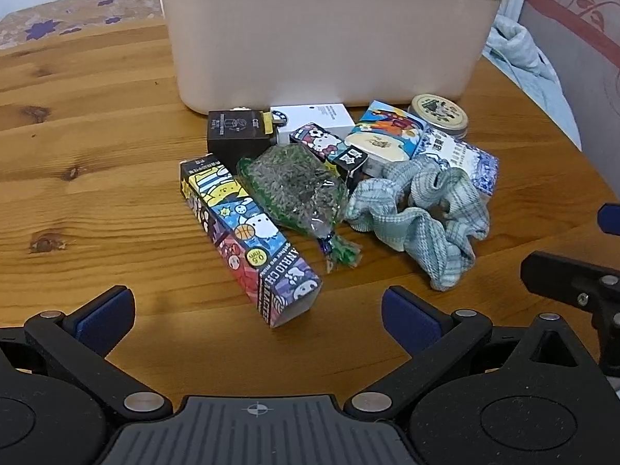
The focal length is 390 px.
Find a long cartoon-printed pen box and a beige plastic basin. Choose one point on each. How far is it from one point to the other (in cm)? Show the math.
Long cartoon-printed pen box: at (266, 265), depth ≈ 18.7 cm
Beige plastic basin: at (275, 20), depth ≈ 23.6 cm
Gap in the image plane ≈ 15.0 cm
Depth gap = 23.6 - 18.7 = 4.9 cm
Straight-line distance = sqrt(gap in the image plane^2 + depth gap^2) = sqrt(15.0^2 + 4.9^2) = 15.8 cm
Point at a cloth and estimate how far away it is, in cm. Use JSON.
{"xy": [441, 249], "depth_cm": 18.8}
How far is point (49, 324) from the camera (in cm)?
8.7
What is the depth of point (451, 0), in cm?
23.8
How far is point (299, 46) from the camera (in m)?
0.256
